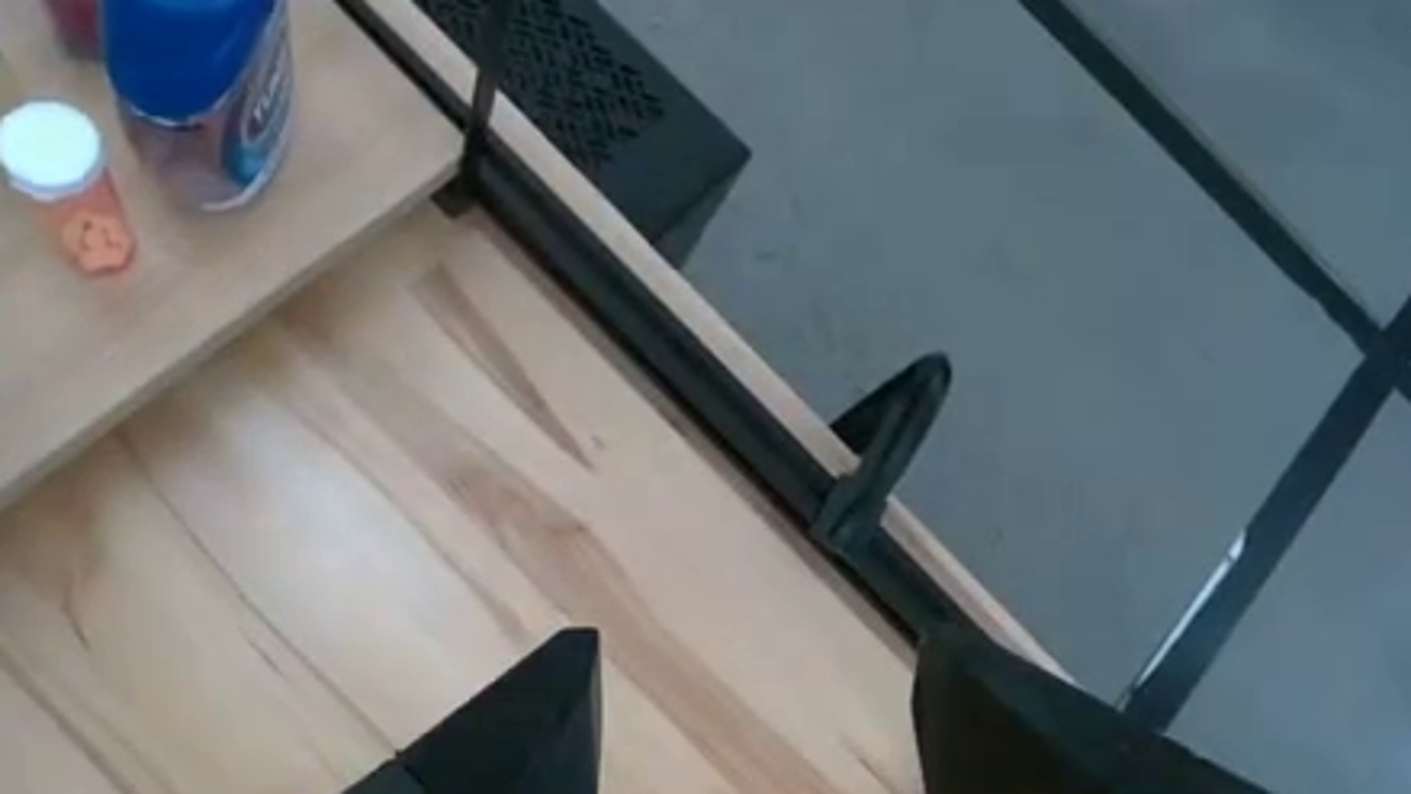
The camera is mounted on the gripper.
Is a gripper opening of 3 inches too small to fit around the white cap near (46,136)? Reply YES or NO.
NO
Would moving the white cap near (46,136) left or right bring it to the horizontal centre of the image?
right
